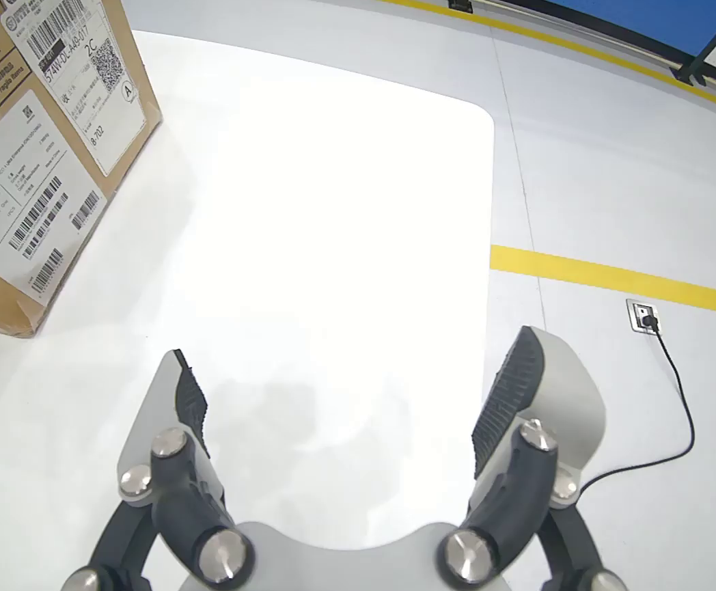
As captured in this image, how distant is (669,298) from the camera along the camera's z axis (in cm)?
106.6

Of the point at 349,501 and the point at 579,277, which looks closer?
the point at 349,501

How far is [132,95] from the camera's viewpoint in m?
0.271

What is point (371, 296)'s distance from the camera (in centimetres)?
26.1

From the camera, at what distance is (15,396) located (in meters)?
0.202

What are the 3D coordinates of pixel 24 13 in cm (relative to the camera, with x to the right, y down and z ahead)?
(-18.8, -16.0, 16.8)

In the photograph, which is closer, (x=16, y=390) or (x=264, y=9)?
(x=16, y=390)

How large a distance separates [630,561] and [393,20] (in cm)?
215.8

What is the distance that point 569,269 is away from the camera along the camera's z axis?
41.52 inches

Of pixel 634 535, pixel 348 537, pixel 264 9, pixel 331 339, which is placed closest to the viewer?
pixel 348 537

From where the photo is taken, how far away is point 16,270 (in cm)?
20.1

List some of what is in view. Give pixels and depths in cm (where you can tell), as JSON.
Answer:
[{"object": "black cable", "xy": [690, 422]}, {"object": "floor socket", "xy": [640, 311], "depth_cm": 101.8}]

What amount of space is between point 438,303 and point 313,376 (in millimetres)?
113

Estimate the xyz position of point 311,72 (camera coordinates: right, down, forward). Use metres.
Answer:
(-0.055, -0.257, 0.386)

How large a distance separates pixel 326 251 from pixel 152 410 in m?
0.200

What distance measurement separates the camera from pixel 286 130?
33.7 centimetres

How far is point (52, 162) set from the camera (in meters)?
0.213

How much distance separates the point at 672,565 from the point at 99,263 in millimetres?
1236
